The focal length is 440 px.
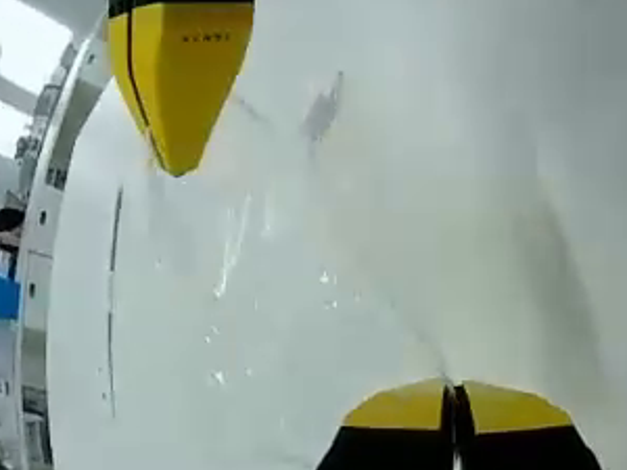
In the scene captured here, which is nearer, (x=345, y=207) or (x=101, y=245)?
(x=345, y=207)

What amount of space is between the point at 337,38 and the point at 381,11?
3.9cm

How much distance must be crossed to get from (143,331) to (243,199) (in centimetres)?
20.0

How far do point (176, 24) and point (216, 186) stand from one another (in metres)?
0.27

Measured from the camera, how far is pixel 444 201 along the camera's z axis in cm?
18.7

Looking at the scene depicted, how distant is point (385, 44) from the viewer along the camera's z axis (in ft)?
0.80

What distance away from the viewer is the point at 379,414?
0.10 metres

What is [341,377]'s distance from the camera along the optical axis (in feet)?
0.69

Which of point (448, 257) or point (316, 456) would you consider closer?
point (448, 257)

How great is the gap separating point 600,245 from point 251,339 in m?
0.21

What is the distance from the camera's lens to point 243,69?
0.38 metres

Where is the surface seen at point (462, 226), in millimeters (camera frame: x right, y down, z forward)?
(62, -3, 178)

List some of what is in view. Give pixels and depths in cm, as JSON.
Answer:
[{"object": "bag", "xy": [260, 280], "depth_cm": 27.6}, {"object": "white table", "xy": [605, 216], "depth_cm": 13.3}]

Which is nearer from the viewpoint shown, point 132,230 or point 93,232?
point 132,230

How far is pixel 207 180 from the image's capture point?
14.46 inches

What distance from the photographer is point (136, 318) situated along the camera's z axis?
432 millimetres

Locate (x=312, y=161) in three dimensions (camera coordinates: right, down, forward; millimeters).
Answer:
(-1, -43, 264)

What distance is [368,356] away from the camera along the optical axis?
20.0cm
